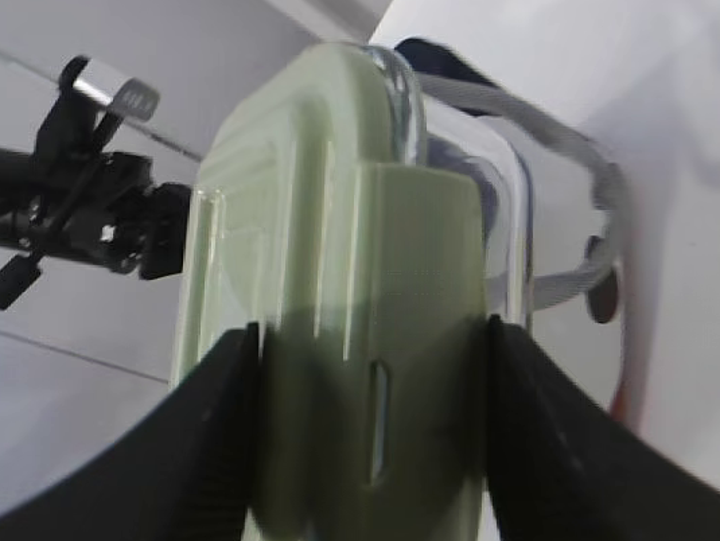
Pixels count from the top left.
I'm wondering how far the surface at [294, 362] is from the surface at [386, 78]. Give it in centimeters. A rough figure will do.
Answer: 5 cm
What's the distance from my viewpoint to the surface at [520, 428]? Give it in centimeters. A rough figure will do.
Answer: About 9 cm.
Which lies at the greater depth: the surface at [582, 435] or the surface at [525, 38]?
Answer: the surface at [525, 38]
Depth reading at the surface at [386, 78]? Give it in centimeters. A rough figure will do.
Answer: 11 cm.
